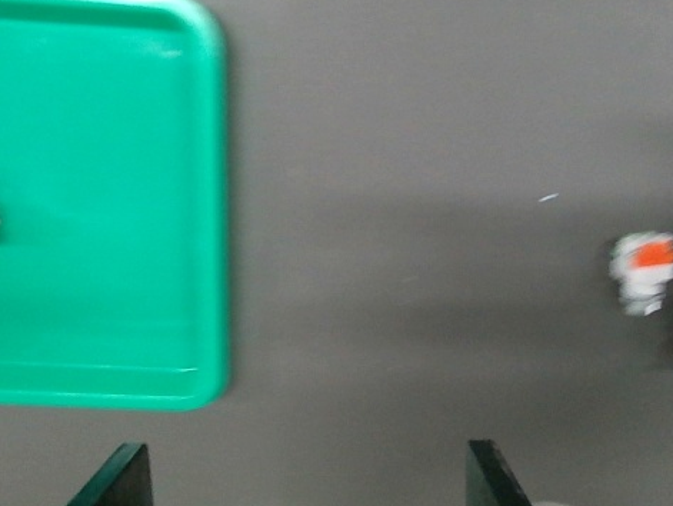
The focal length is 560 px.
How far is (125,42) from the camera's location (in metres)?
0.413

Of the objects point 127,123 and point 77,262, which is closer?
point 127,123

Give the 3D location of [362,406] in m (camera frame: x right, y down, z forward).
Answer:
(0.024, 0.143, 0.511)

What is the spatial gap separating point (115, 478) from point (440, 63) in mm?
375

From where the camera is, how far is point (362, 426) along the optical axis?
51.7 centimetres

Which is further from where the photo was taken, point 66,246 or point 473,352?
point 473,352

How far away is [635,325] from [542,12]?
0.921 ft

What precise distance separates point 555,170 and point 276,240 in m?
0.234

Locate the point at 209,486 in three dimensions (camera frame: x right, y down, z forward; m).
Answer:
(-0.125, 0.230, 0.537)

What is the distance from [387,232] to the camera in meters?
0.460

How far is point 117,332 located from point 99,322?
0.018 metres

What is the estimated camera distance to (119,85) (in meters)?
0.422

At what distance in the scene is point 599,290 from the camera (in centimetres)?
47.8

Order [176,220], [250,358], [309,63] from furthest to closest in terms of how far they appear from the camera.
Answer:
1. [250,358]
2. [176,220]
3. [309,63]

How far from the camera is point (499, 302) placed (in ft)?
1.576

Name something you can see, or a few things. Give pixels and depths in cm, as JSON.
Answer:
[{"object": "green tray", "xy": [83, 338], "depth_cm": 48.7}]

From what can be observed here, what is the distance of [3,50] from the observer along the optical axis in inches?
16.30

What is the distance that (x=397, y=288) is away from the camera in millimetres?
475
